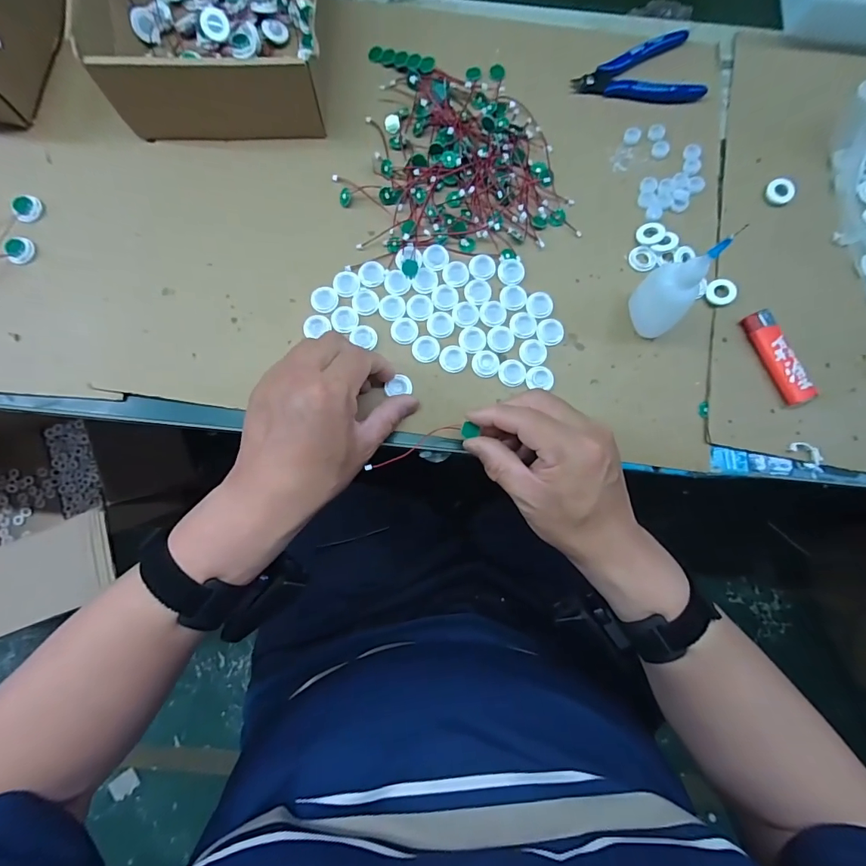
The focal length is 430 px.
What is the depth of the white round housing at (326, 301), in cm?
36.1
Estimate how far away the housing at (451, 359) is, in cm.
35.7
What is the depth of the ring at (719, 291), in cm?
36.0
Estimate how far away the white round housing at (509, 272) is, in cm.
36.7
